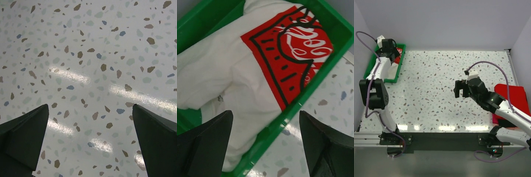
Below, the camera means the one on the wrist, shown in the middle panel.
* **end effector to the red-and-white chest graphic at pixel 293,44 axial:** 6.4 in
* **the off-white t-shirt at pixel 219,74 lateral offset:** left by 3.3 in
* **axial distance tip to the off-white t-shirt at pixel 219,74:** 4.1 in
* **the green tray at pixel 326,63 left/right of gripper:** right
* **TCP to the green tray at pixel 326,63 along tool axis:** 5.3 in
* **required lateral move for the red-and-white chest graphic at pixel 293,44:** right
